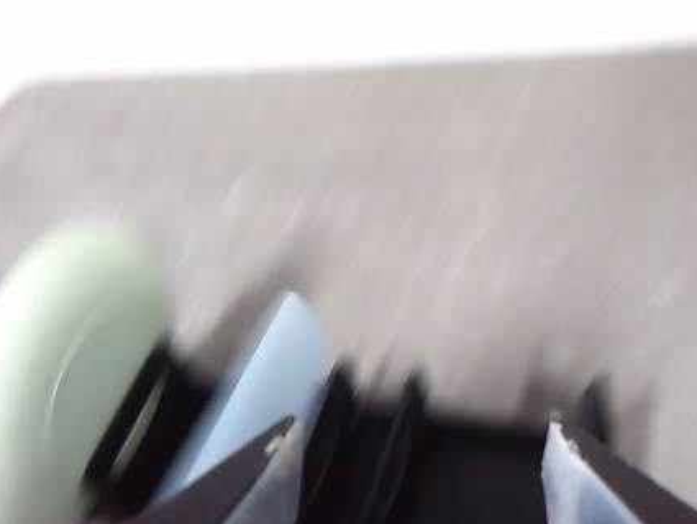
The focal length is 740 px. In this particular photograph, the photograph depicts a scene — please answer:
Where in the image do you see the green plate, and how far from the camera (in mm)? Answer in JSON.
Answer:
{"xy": [51, 376], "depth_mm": 423}

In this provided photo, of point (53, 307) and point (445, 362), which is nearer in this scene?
point (53, 307)

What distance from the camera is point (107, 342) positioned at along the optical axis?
18.38 inches

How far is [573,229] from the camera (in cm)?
56.3

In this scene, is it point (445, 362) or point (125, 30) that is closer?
point (445, 362)

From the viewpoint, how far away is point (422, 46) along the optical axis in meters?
0.770

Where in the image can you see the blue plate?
(255,393)

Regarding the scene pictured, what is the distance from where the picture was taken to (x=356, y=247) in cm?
63.1

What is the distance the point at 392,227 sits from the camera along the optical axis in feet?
2.070

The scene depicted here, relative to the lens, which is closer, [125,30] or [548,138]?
[548,138]

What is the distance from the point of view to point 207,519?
3.62 inches

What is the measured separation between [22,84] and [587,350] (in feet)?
2.729

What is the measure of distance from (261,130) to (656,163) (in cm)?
39.6

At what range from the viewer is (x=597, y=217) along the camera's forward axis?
1.844ft

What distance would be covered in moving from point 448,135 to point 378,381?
260mm

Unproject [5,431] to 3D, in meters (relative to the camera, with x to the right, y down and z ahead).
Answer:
(-0.178, 0.089, 0.406)

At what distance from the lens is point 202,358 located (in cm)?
60.7

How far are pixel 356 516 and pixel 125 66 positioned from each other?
0.689 metres

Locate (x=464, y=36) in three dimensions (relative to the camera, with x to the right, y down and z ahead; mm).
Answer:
(117, -225, 741)

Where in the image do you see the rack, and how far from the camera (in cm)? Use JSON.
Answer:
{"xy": [478, 508], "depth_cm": 44.1}
